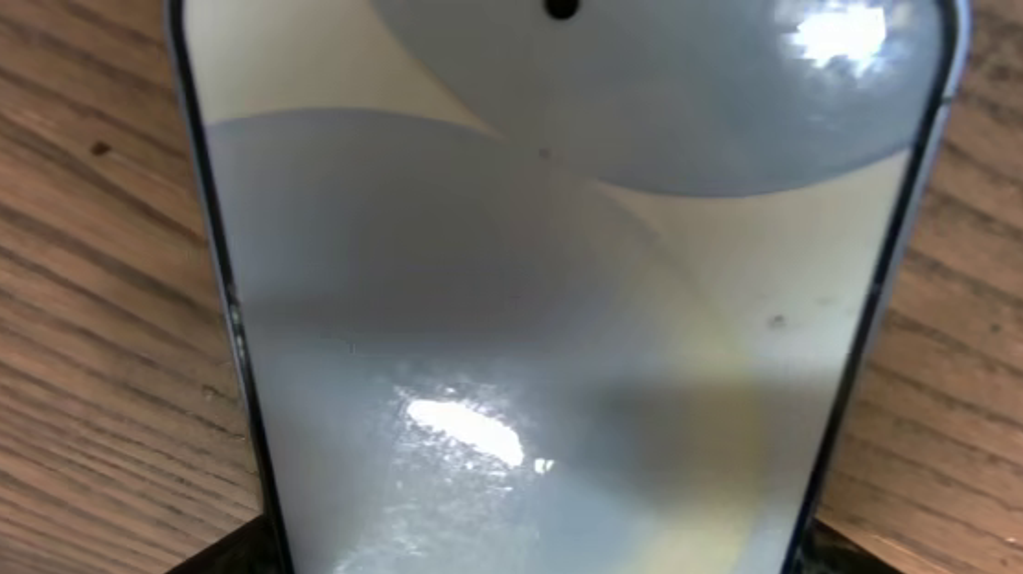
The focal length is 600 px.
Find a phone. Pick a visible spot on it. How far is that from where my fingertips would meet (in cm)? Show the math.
Where the fingertips would meet: pixel (534, 544), depth: about 9.5 cm
Phone: pixel (562, 199), depth: about 6.2 cm
Ahead = object depth - fingertip depth = 6.2 - 9.5 = -3.3 cm
Right of the fingertips: about 0.3 cm
Down from the fingertips: about -4.7 cm
Straight-line distance = sqrt(ahead^2 + right^2 + down^2) = sqrt((-3.3)^2 + 0.3^2 + (-4.7)^2) = 5.8 cm
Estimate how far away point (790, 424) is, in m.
0.07
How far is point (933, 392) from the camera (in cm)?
8.3
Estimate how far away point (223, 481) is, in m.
0.09
